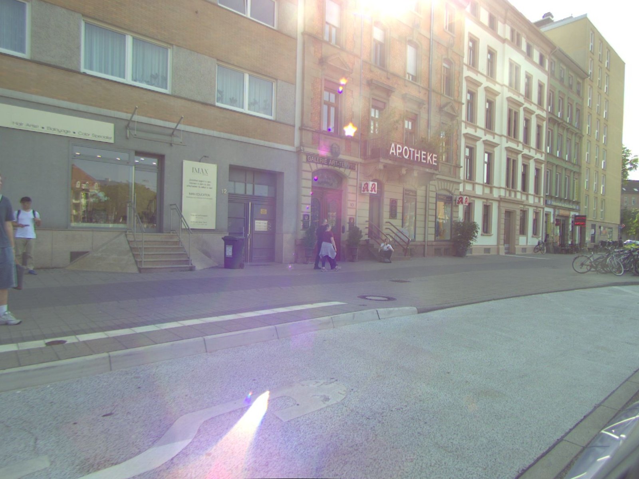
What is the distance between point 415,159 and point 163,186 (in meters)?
12.5

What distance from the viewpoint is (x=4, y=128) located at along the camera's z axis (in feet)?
31.9

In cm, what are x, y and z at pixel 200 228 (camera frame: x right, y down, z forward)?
(-414, -38, 1348)

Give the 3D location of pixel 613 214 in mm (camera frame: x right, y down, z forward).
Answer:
(33906, -2806, 48107)

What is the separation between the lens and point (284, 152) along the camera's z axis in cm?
1584

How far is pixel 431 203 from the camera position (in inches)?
891

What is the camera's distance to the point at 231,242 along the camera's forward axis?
1277 cm

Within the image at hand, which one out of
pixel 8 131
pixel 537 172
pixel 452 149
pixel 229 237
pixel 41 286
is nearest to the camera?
pixel 41 286

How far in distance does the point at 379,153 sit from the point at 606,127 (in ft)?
131

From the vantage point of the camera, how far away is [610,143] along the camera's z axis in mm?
46635

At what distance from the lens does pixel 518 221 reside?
1203 inches

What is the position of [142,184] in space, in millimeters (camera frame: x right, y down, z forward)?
(-9092, -2711, 19779)

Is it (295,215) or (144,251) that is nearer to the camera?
(144,251)

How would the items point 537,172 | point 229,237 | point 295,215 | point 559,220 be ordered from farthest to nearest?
point 559,220
point 537,172
point 295,215
point 229,237

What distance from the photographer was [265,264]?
15125 mm

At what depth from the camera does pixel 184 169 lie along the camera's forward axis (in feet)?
42.5

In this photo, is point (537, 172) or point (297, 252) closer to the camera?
point (297, 252)

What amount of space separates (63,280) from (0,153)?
4.04 m

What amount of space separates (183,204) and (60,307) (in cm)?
729

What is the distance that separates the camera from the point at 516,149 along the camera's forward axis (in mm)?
29941

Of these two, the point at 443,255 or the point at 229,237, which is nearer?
the point at 229,237

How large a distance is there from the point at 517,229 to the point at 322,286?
83.8 ft

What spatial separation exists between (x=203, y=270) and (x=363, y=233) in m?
9.50
